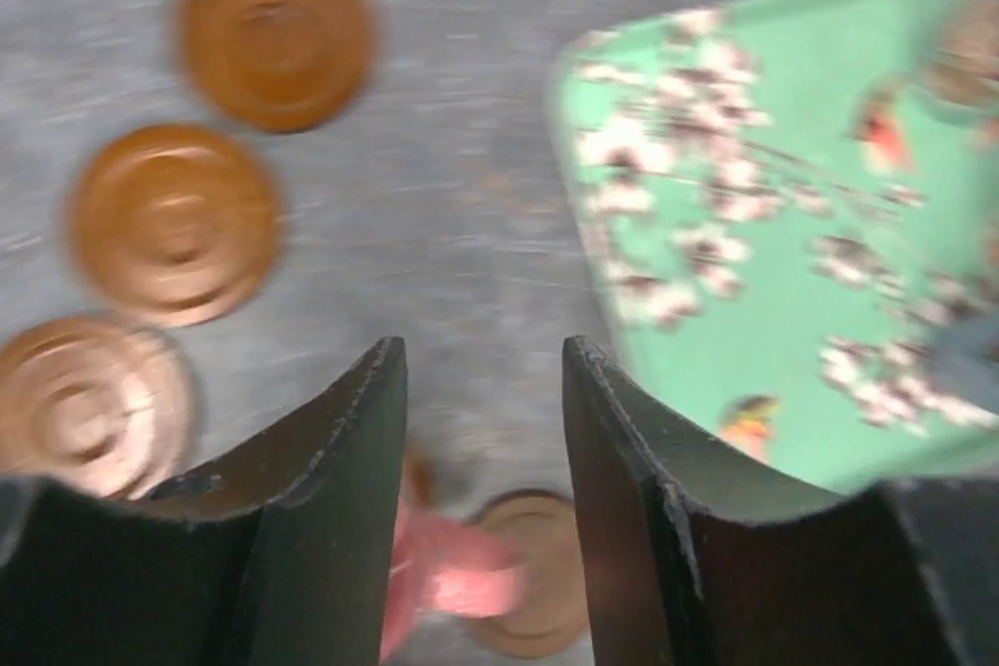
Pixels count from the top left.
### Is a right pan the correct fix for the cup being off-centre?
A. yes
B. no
A

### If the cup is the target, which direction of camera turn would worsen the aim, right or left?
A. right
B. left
B

